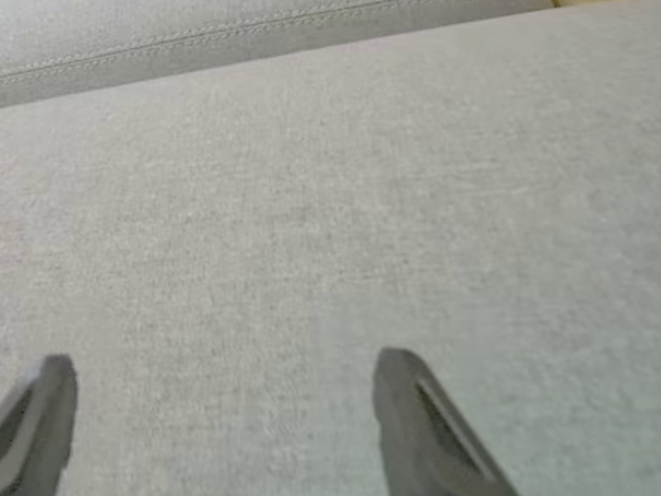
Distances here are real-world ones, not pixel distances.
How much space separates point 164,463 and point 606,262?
0.393ft

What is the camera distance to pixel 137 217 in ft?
0.79

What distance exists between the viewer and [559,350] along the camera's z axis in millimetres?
175

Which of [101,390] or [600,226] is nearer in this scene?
[101,390]

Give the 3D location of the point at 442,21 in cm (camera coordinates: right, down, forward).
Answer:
(7.5, -15.5, 54.6)

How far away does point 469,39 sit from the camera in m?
0.34

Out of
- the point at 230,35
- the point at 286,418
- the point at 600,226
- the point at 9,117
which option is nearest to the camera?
the point at 286,418

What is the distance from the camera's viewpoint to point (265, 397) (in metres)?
0.17

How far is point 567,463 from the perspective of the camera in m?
0.15

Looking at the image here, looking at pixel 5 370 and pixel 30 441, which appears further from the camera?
pixel 5 370

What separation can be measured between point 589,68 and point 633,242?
111 millimetres

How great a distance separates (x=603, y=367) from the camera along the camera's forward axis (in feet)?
0.56

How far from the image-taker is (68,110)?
13.72 inches

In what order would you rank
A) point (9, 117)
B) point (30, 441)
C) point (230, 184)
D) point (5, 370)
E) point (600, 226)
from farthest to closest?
1. point (9, 117)
2. point (230, 184)
3. point (600, 226)
4. point (5, 370)
5. point (30, 441)

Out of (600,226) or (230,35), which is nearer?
(600,226)

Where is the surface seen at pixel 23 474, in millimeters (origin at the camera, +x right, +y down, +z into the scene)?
(-35, 26, 79)

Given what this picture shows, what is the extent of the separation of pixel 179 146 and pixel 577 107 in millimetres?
141

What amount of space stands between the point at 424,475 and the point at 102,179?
213 millimetres

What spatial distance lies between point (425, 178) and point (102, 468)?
0.435 feet

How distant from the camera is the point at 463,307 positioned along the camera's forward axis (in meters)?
0.19

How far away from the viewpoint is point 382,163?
250mm

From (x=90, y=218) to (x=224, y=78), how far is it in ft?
0.42

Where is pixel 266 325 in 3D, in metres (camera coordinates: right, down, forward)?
(-0.017, 0.020, 0.191)
